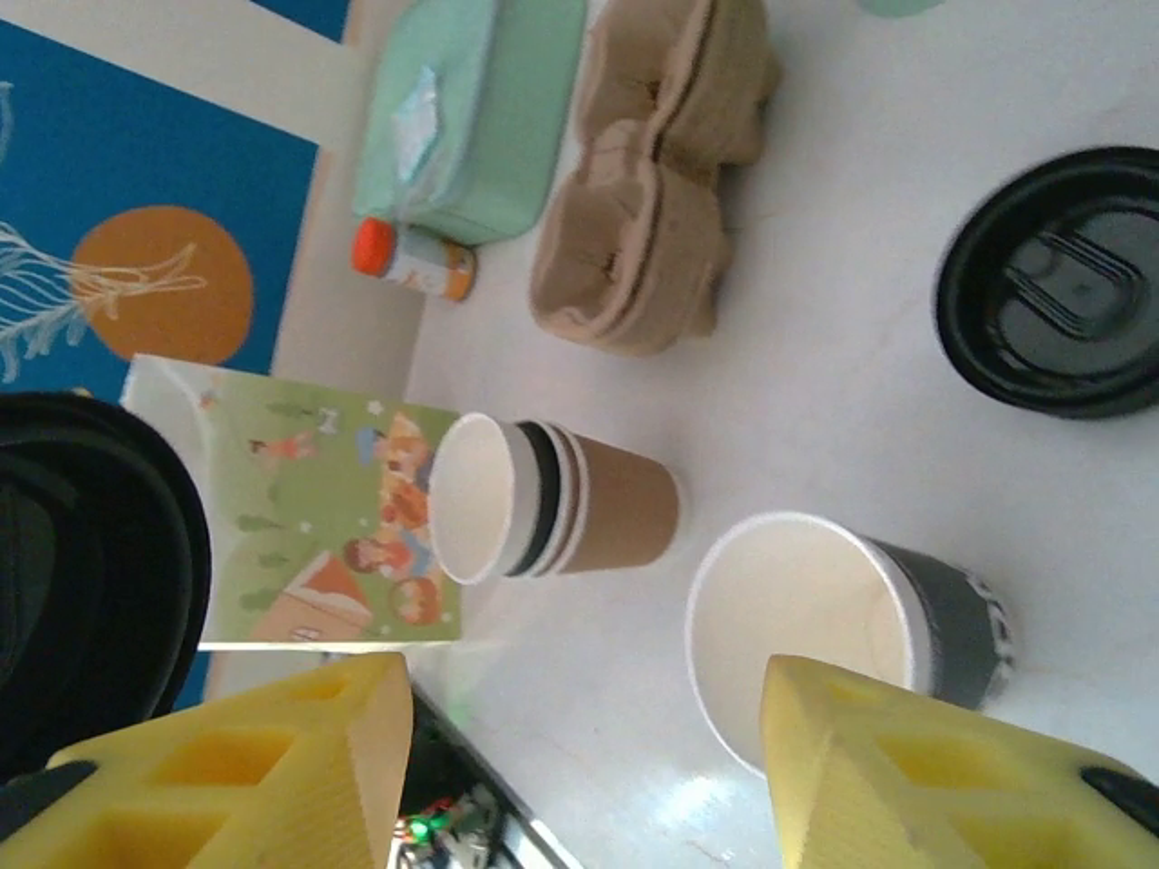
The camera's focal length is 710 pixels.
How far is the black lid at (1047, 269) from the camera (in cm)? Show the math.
Actual size ≈ 8.7 cm
Endpoints: (1047, 163), (1047, 411)
Apparent size = 411 - 163 = 248 px
Depth = focal length × actual size / apparent size = 710 × 8.7 / 248 = 24.9 cm
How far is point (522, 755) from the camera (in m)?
0.516
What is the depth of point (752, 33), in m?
0.371
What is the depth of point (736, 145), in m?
0.392
